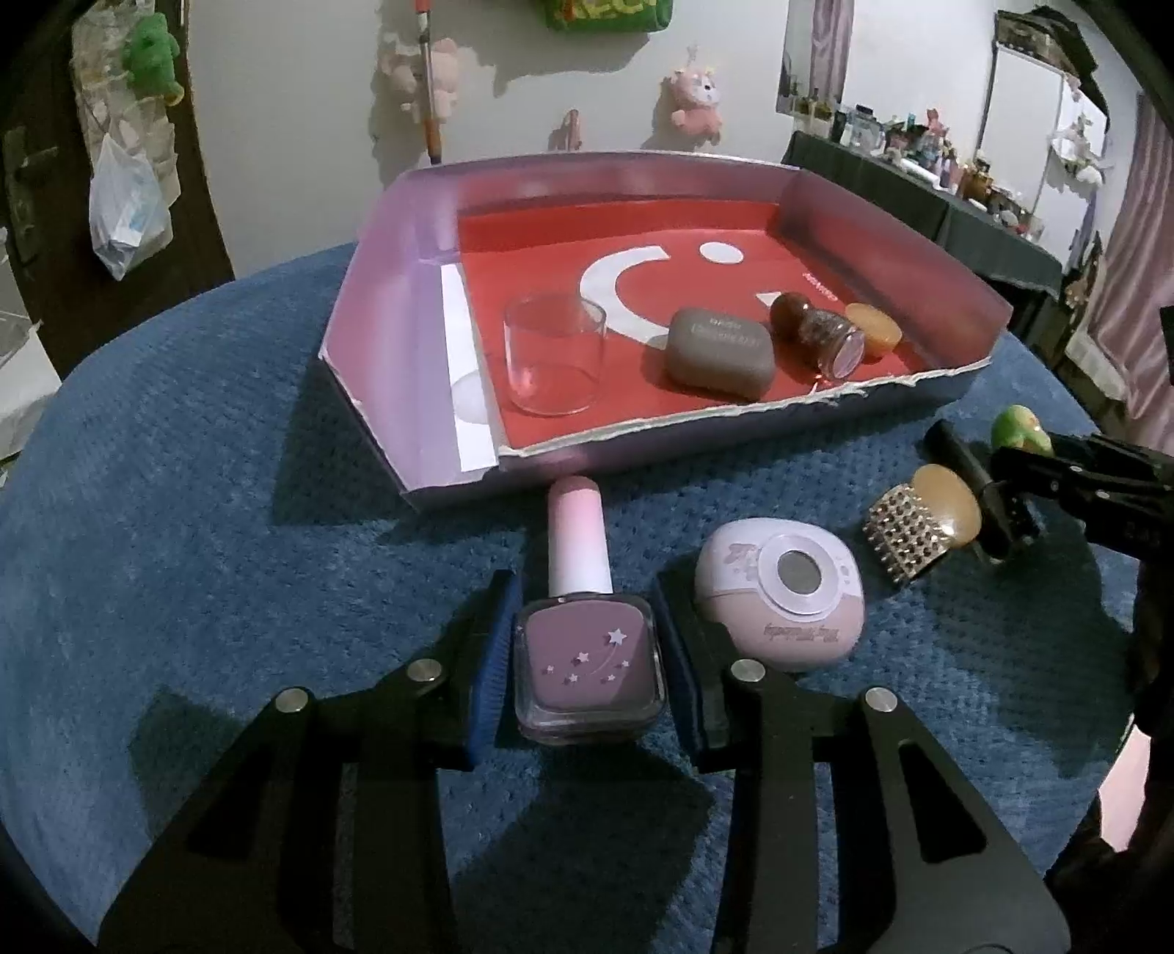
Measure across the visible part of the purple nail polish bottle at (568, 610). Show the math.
Real size ~ 3.1 cm
Edges: (518, 615), (646, 603)
Size in pixels = sqrt((646 - 518)**2 + (615 - 603)**2) = 129 px
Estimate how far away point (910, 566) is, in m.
0.117
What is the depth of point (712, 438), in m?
0.144
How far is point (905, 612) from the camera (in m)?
0.122
